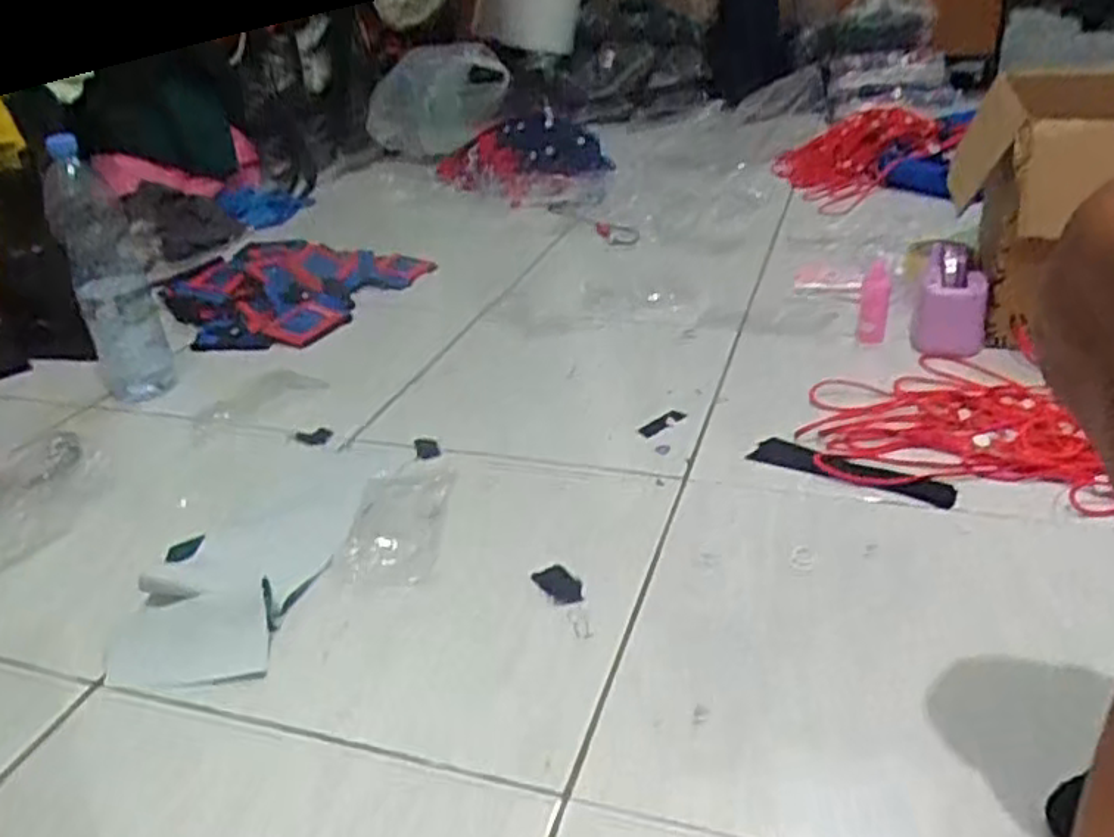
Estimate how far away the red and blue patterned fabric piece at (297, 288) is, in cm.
140.8
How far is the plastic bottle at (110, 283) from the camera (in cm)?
110.1
